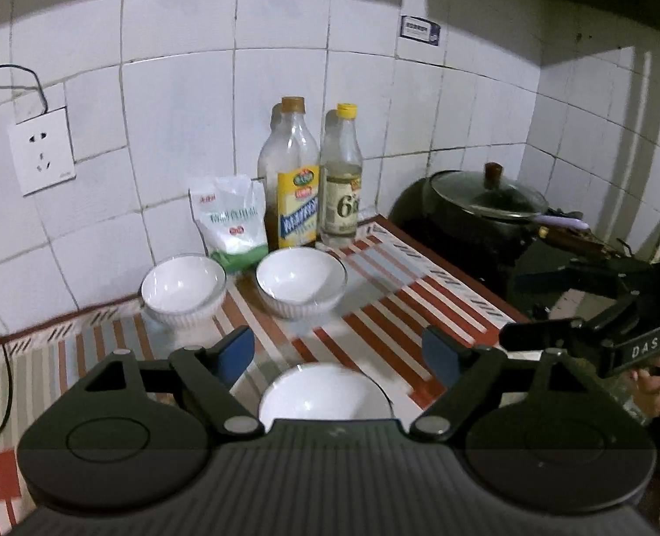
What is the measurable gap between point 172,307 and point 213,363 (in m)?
0.359

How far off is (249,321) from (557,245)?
0.505 m

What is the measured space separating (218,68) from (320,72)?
0.163 m

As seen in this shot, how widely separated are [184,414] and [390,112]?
61.5 cm

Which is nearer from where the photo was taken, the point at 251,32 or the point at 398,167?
the point at 251,32

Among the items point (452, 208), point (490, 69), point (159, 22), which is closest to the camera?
point (159, 22)

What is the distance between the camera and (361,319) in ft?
1.457

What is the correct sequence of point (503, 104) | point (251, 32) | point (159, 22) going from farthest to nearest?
point (503, 104) > point (251, 32) > point (159, 22)

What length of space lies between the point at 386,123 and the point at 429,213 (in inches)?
7.51

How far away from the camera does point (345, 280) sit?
1.369 feet

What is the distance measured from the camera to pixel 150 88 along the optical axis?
312 mm

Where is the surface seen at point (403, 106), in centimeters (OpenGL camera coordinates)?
(14.4, 31.4, -57.1)

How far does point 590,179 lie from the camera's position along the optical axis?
813 mm

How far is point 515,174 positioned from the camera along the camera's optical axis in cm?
102.8

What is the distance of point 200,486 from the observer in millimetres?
42

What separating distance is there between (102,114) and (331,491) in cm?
43.2

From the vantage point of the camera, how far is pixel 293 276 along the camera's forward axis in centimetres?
46.3

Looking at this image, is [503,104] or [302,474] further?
[503,104]

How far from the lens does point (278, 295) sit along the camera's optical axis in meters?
0.444

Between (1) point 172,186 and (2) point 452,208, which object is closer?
(1) point 172,186

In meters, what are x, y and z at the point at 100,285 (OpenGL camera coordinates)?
(-0.348, -0.031, -0.405)

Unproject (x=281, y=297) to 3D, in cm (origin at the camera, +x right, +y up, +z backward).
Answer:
(-6.6, -4.0, -44.6)

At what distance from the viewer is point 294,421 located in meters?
0.063
